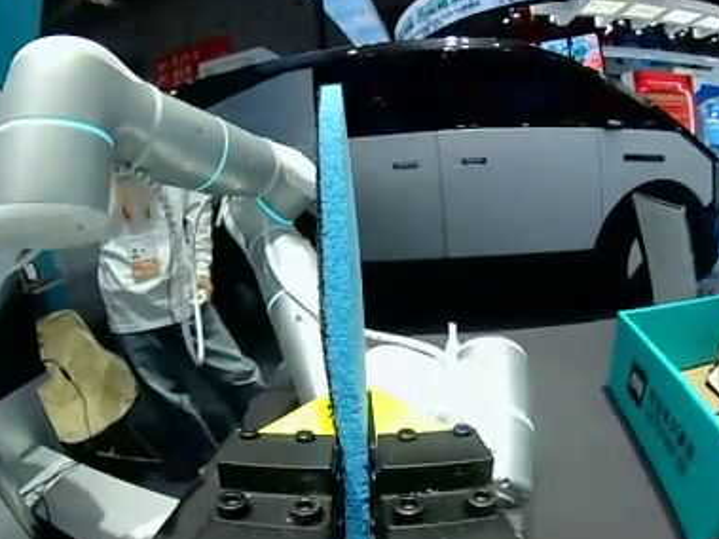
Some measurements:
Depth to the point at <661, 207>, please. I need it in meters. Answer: 0.581 m
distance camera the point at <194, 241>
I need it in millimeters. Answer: 1288 mm
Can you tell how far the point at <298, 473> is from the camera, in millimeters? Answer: 78 mm
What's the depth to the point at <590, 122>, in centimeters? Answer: 213.0 cm
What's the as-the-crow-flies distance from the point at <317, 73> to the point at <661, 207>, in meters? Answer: 2.392 m
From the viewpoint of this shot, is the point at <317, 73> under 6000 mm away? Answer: Yep
